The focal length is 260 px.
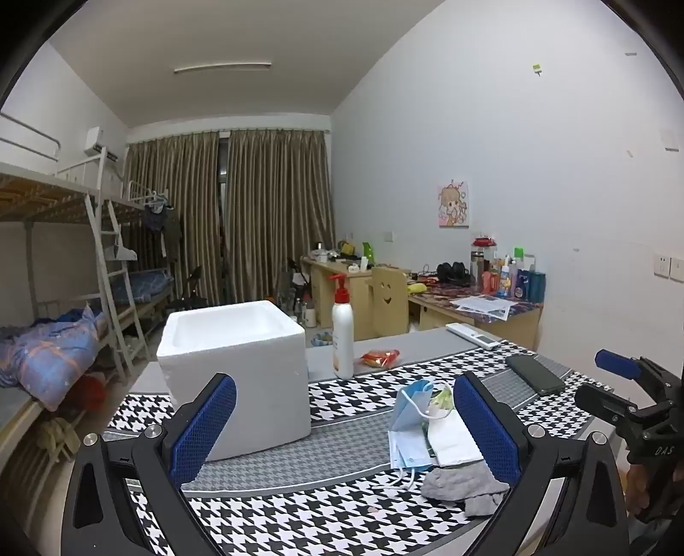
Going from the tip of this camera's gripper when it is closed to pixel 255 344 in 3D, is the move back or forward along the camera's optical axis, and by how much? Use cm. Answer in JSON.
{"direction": "forward", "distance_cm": 13.8}

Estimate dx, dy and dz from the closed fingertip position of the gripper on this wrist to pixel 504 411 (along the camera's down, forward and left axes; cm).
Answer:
(0.5, -5.6, -5.7)

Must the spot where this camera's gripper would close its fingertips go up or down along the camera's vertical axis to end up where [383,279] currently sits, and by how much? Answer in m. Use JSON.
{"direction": "up", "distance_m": 0.133}

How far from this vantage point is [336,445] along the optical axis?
1.041 ft

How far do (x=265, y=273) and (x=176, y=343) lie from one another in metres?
3.628

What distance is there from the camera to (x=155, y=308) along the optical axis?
269.7 centimetres

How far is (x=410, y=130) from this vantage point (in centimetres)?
187.1

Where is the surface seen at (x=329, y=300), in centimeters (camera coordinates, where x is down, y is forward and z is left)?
(3.1, 286.3, 15.7)

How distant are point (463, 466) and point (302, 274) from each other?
3.190m

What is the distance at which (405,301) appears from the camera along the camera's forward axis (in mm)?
1250

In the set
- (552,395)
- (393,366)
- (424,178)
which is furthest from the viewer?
(424,178)

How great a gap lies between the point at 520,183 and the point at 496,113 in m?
0.472

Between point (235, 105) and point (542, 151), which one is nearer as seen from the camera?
point (542, 151)

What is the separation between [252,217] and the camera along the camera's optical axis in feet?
11.558

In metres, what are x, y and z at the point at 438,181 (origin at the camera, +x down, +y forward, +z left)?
(-0.848, 1.693, -0.686)

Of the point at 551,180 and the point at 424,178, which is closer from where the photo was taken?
the point at 551,180

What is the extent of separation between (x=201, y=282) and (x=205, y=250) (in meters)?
0.461

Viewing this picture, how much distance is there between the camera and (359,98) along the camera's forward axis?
8.630 ft

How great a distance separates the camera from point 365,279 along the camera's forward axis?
1.991 m

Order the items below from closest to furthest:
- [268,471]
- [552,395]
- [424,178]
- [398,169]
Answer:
[268,471] → [552,395] → [424,178] → [398,169]

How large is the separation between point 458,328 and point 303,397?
555 mm

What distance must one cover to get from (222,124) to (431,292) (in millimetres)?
3891

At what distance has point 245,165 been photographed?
3.309 m

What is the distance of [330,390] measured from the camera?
0.453 meters

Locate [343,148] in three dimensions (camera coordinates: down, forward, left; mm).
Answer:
(-2123, 3309, 17)

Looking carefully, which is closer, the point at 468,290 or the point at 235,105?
the point at 468,290

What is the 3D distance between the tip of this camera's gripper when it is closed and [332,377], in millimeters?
392
